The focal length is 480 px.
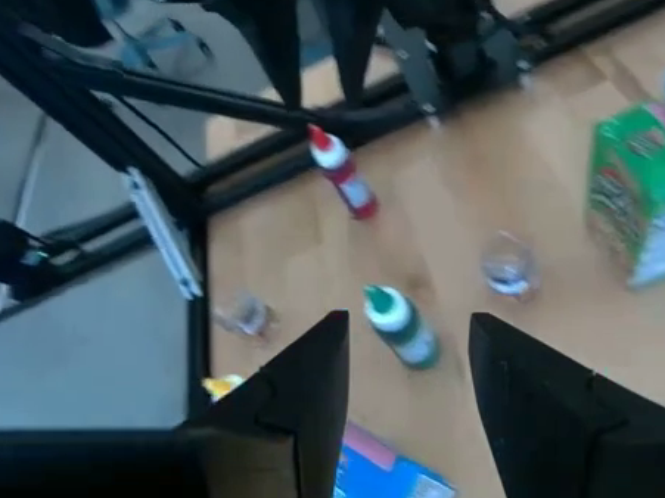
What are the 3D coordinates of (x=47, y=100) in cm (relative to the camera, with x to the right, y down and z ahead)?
(-25.6, -13.4, 45.2)

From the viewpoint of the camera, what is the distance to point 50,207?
8.188ft

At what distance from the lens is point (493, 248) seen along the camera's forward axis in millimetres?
356

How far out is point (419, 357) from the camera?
371 mm

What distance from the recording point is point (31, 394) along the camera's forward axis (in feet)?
6.095

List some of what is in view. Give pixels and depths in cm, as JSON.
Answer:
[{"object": "small green food box", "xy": [650, 198], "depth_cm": 26.4}, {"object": "red-capped bottle", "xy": [344, 173], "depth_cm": 44.7}]

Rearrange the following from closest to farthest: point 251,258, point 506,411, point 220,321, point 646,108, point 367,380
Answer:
point 506,411, point 646,108, point 367,380, point 220,321, point 251,258

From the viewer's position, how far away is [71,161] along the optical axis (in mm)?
2649

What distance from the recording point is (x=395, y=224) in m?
0.479

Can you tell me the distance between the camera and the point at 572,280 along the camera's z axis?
1.227 ft

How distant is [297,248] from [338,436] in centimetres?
43.3

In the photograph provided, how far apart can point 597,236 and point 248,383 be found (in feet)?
1.251

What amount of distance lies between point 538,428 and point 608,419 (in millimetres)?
14

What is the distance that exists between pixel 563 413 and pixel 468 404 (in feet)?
1.063

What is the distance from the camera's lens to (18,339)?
2058 millimetres

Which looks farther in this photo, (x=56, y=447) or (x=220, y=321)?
(x=220, y=321)

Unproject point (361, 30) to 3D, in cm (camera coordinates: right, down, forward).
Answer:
(1.7, -12.0, 26.2)

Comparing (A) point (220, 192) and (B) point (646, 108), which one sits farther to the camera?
(A) point (220, 192)
